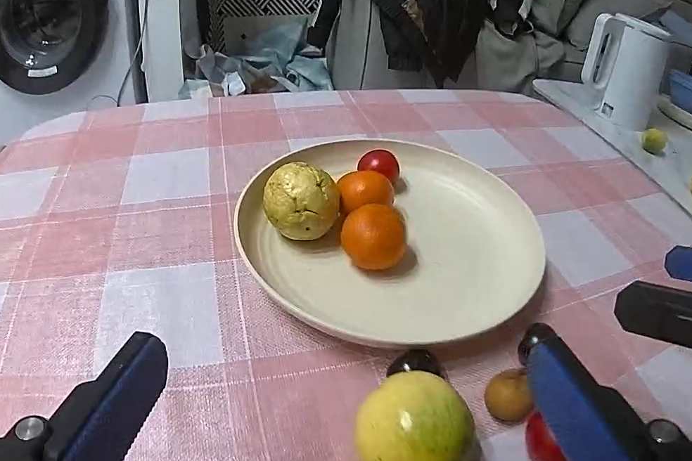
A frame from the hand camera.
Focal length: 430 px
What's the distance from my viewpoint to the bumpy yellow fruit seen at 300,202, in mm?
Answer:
About 250 mm
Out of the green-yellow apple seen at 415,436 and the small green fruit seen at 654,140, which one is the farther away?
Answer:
The small green fruit
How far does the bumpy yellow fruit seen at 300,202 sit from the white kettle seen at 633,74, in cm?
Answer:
About 76.9 cm
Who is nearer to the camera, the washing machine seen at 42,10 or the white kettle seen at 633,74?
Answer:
The white kettle
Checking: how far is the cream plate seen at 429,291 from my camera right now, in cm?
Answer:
About 24.8 cm
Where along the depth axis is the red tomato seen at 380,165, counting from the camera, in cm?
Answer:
About 31.4 cm
